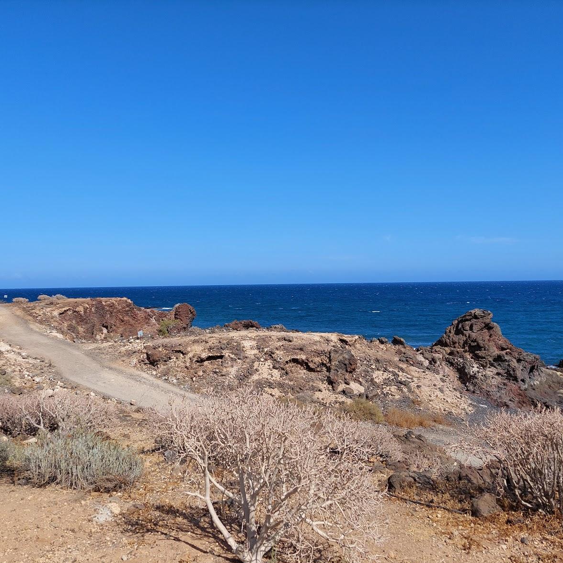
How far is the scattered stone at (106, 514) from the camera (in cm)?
568.8
